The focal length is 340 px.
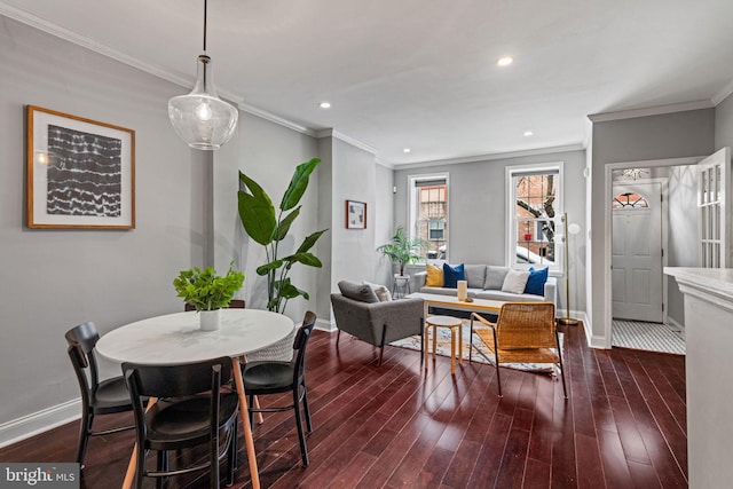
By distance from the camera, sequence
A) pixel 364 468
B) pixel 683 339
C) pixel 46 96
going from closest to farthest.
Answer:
pixel 364 468
pixel 46 96
pixel 683 339

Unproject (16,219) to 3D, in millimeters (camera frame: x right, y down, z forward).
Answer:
(-2299, -166, 2260)

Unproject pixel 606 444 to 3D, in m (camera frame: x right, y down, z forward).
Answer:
(1.54, 1.29, 2.21)

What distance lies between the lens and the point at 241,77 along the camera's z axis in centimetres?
319

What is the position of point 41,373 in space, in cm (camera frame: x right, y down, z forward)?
(-225, 90, 238)

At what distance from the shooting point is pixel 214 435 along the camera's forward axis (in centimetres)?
154

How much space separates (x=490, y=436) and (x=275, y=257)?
2.73 metres

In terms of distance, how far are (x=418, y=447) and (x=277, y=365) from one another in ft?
3.47

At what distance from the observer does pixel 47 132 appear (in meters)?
2.36

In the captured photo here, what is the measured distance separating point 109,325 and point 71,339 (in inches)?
41.0

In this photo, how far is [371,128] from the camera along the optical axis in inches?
186

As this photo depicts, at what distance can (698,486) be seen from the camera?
1356 millimetres

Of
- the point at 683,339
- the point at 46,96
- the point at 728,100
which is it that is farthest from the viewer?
the point at 683,339

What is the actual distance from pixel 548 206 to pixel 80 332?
624 centimetres

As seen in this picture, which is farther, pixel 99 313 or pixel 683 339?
pixel 683 339

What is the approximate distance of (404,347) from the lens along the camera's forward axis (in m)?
4.12

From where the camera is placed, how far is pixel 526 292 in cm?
530

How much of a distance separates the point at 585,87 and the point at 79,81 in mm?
4332

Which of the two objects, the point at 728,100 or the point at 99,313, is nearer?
the point at 99,313

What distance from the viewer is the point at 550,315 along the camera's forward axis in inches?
111

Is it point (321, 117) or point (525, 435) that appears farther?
point (321, 117)

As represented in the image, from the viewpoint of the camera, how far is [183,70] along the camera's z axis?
120 inches

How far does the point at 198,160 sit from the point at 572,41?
10.9ft
